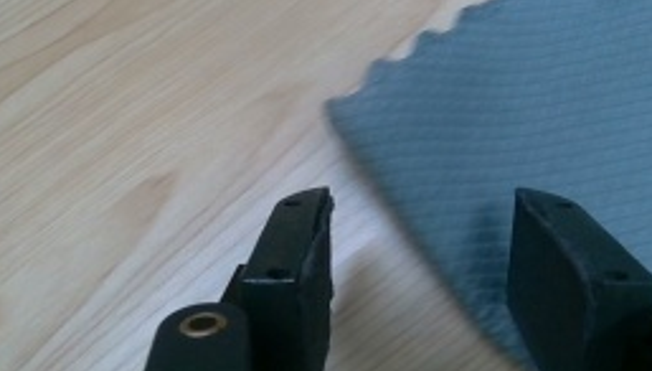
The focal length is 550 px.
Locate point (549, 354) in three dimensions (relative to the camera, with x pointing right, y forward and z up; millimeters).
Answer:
(33, 78, -25)

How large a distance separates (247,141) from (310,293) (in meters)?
0.064

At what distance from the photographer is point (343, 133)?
0.128 metres

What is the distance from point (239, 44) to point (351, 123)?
0.040m

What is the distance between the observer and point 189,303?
12.2 cm

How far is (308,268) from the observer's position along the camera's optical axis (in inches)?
3.04

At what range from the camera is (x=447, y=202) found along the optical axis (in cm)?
11.7

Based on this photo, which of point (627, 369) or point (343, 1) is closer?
point (627, 369)

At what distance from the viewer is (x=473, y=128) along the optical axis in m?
0.123

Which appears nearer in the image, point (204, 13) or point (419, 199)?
point (419, 199)

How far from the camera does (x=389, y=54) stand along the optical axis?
135mm

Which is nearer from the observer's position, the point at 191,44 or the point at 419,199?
the point at 419,199

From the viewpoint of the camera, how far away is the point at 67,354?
124mm

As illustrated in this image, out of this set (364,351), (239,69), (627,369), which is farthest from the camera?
(239,69)

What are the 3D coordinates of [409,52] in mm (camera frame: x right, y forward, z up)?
(21, 134, 32)

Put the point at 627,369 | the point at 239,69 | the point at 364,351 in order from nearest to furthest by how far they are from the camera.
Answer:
1. the point at 627,369
2. the point at 364,351
3. the point at 239,69

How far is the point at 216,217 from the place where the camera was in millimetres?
129

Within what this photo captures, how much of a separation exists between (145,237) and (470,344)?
77 mm

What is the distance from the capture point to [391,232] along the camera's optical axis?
0.388 ft

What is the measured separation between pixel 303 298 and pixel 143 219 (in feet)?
0.233

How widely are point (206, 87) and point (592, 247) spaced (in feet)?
0.335

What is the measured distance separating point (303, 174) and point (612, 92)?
72mm

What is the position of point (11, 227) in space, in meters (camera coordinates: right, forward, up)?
(-0.077, 0.140, -0.010)
